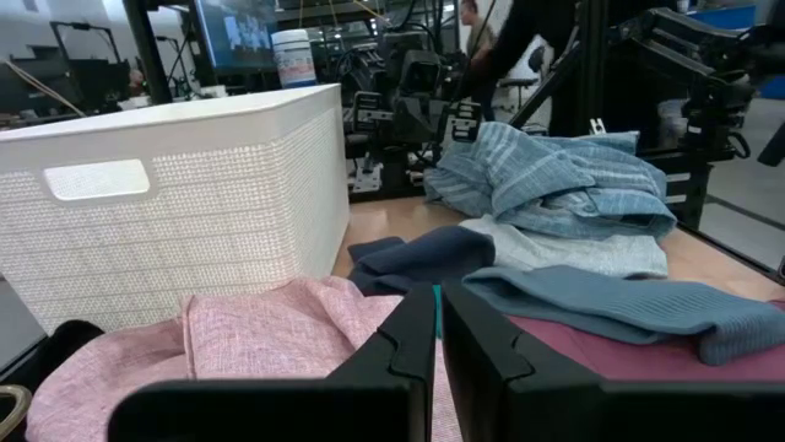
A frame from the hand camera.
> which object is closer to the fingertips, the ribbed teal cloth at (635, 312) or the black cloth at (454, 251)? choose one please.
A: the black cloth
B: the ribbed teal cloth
B: the ribbed teal cloth
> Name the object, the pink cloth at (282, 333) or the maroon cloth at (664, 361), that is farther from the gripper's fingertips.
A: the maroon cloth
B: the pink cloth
A: the maroon cloth
